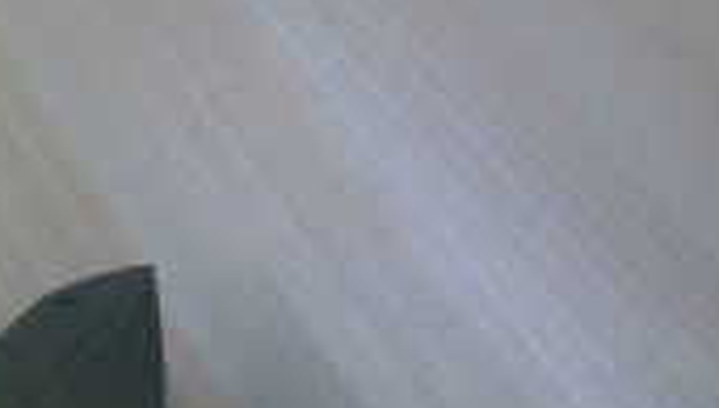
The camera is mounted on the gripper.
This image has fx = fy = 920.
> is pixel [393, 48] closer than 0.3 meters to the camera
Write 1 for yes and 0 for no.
1
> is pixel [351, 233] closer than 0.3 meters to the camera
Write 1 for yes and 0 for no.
1
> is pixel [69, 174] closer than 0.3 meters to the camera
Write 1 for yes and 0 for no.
1
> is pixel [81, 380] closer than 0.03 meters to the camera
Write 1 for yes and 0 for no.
0
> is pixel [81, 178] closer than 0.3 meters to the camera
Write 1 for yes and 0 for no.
1
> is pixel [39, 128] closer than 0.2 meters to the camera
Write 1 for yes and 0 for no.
1
